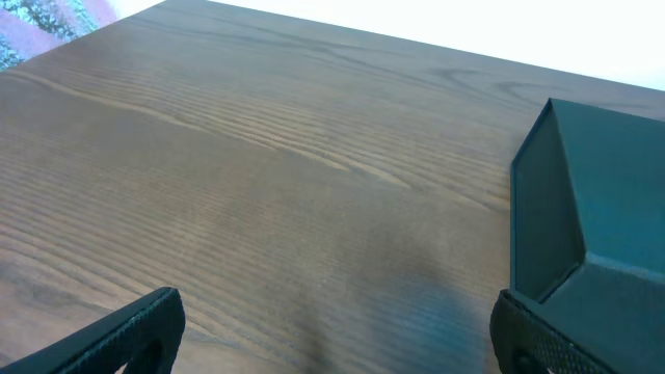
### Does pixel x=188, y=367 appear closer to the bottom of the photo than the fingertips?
Yes.

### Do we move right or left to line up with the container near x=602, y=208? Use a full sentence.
To bring the tool in line with the container near x=602, y=208, nudge it right.

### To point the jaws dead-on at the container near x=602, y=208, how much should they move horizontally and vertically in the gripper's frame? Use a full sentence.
Move the gripper 15.4 centimeters to the right and 2.3 centimeters down.

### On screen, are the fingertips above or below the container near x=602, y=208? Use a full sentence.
In the photo, the fingertips are below the container near x=602, y=208.

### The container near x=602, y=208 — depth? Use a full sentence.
Relative to the camera, the container near x=602, y=208 sits at a depth of 19.2 centimeters.

